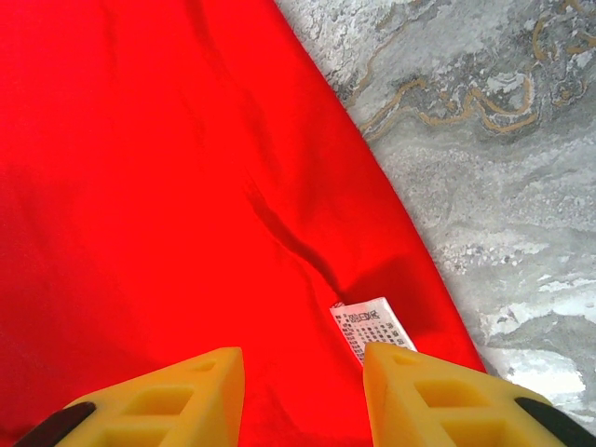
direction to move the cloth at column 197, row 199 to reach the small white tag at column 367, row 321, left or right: right
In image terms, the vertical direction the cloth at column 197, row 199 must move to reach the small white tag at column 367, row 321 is down.
